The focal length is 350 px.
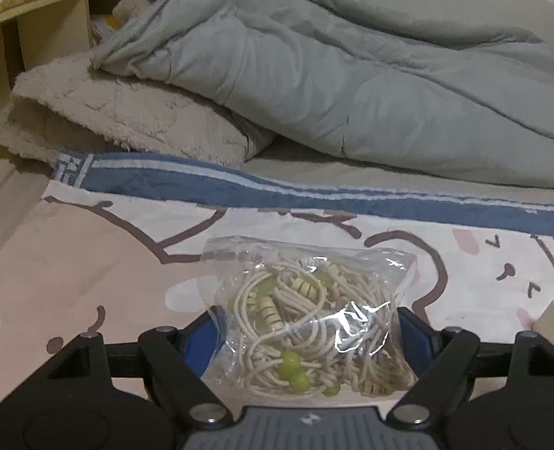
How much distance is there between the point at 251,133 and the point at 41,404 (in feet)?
1.715

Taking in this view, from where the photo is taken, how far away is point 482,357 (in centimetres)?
8.2

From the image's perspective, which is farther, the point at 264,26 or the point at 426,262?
the point at 264,26

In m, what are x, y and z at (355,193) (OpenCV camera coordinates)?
(0.112, -0.045, 0.487)

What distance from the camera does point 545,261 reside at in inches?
14.11

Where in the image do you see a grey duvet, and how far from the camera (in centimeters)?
(357, 78), 53.0 centimeters

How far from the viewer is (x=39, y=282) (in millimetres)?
312

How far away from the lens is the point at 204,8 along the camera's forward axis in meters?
0.437

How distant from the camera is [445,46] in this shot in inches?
27.42

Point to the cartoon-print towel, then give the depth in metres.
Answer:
[77,263], 0.346 metres

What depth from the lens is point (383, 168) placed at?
0.555 m

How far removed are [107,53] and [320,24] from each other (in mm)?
384

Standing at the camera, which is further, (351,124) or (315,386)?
(351,124)

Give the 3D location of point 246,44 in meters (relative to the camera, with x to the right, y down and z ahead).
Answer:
(-0.051, -0.270, 0.467)

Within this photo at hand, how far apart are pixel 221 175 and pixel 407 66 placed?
0.407m

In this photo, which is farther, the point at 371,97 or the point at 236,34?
the point at 371,97

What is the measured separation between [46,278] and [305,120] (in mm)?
408

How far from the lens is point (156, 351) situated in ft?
0.284

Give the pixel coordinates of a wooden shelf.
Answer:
(8,15)

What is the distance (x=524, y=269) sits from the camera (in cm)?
34.9
